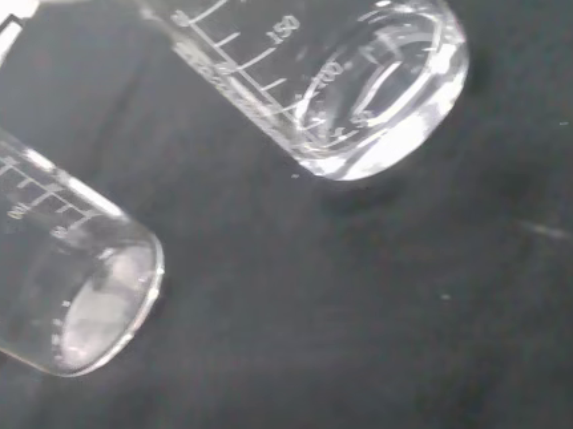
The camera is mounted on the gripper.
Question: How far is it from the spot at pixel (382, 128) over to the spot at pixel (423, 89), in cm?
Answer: Around 1.5cm, point to point.

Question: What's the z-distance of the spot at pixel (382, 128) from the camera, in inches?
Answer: 9.0in, roughly.

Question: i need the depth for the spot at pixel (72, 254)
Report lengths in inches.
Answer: It's 10.6in away.

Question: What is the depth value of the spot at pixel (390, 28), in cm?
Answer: The depth is 21.6cm.

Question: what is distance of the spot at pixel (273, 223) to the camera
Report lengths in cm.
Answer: The camera is 25.9cm from the spot at pixel (273, 223).

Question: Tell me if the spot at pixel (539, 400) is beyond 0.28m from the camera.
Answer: no

